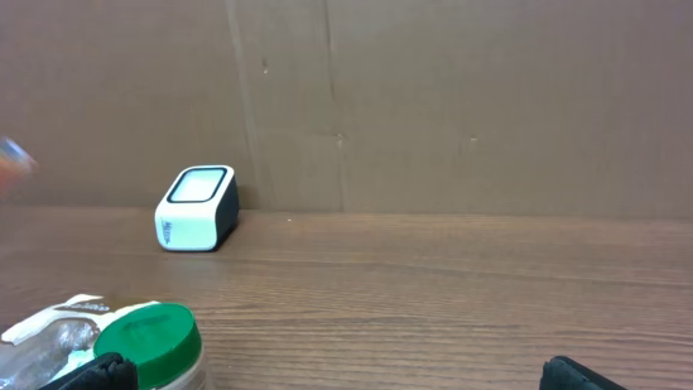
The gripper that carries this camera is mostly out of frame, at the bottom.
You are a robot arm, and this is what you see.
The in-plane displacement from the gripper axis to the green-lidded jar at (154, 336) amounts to 13.0 centimeters to the left and 11.1 centimeters down.
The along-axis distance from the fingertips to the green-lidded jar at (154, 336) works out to 14.6 centimeters.
